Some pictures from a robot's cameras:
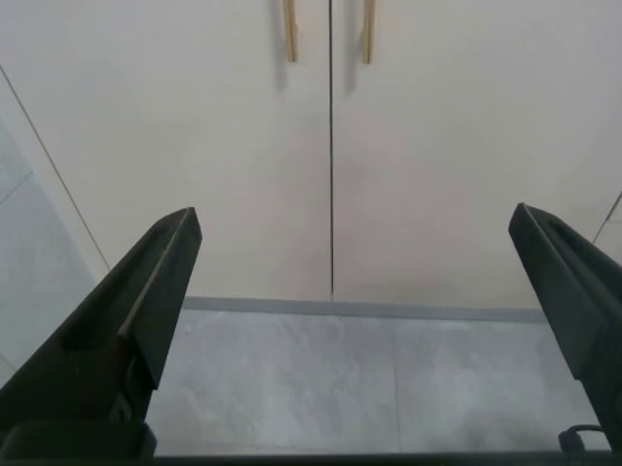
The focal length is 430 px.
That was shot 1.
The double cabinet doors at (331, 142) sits 54.3 cm from the camera.
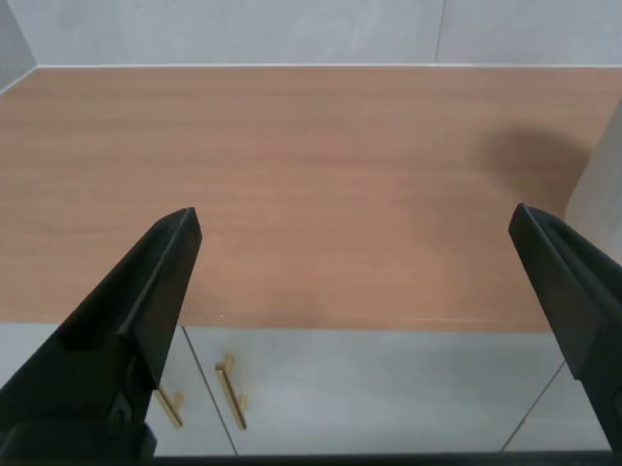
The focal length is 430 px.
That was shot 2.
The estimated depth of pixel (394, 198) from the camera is 48.4 cm.
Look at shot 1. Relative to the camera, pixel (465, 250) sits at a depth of 66.5 cm.
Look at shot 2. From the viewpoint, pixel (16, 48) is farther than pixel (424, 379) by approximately 35.0 cm.
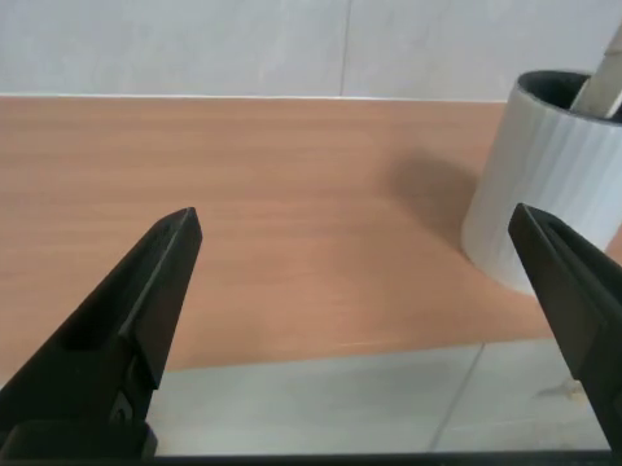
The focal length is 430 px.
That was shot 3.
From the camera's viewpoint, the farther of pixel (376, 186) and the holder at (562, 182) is pixel (376, 186).
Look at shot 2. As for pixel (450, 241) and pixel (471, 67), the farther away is pixel (471, 67).
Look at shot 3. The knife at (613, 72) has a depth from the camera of 33.5 cm.
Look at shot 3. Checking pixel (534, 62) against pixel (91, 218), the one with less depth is pixel (91, 218).
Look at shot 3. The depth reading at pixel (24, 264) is 43.9 cm.
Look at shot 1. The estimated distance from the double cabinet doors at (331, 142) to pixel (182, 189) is 22.8 cm.
